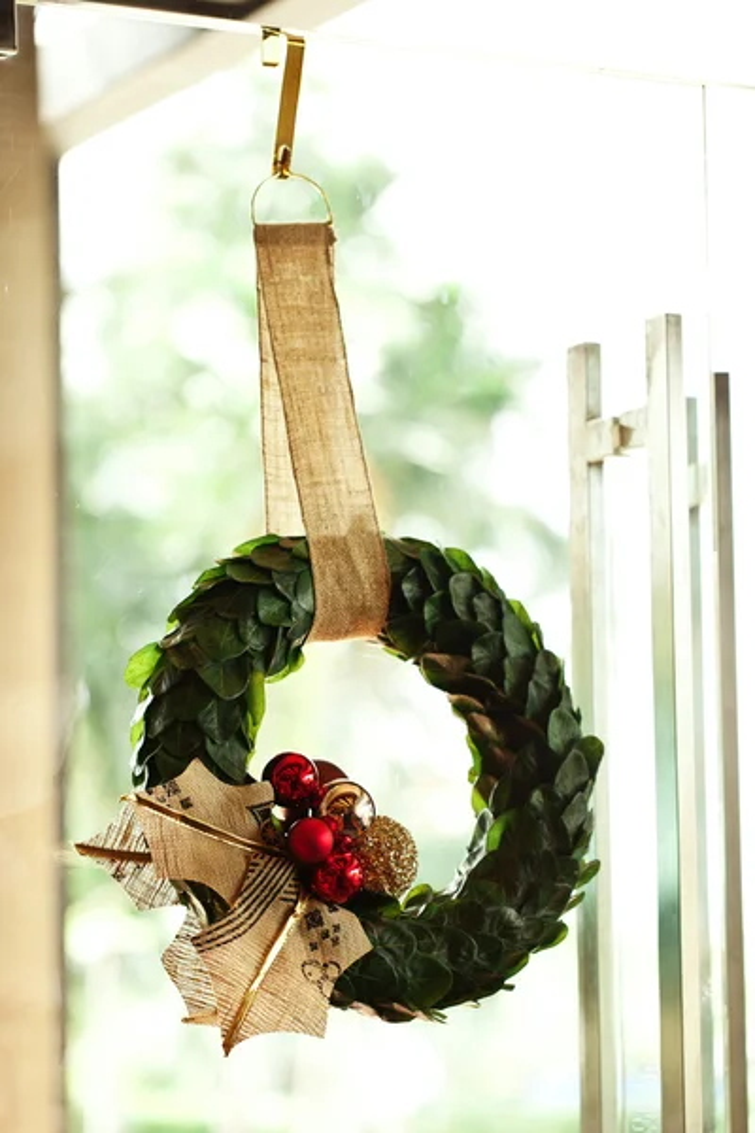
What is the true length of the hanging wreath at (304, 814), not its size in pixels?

0.72m

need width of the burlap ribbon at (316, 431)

0.07m

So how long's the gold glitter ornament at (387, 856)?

0.06m

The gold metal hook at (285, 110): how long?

0.15m

